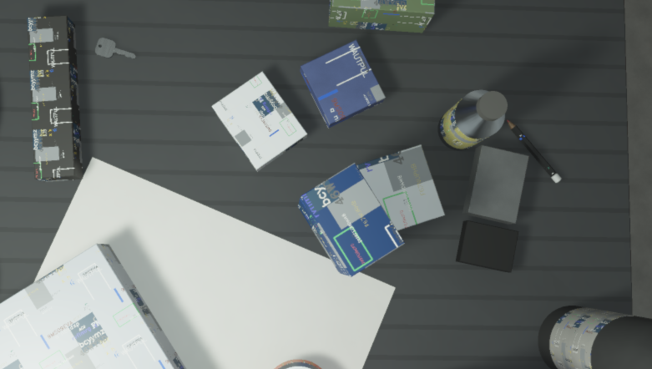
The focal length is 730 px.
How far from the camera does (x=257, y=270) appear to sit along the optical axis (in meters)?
0.89

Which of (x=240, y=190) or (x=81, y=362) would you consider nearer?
(x=81, y=362)

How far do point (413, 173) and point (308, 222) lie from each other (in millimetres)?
140

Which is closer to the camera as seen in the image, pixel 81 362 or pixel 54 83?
pixel 81 362

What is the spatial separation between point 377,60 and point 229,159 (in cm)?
22.5

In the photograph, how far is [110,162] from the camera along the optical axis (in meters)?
0.90

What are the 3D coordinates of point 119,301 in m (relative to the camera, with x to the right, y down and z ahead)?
(-0.231, 0.132, 0.819)

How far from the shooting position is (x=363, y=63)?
897mm

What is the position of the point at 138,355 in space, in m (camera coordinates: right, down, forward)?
(-0.210, 0.190, 0.815)

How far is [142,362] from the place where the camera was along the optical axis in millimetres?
814

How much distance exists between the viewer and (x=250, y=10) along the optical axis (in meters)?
0.93

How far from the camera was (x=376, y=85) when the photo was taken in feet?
2.94

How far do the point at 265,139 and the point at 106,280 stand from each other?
246mm

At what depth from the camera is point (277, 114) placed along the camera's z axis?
888mm

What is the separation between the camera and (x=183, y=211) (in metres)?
0.90

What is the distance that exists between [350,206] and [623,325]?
293mm

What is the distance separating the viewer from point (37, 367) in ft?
2.65

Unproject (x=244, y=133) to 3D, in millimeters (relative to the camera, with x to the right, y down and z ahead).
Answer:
(-99, -62, 883)

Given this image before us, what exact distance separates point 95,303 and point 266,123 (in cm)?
28.7

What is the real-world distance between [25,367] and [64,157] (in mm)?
241
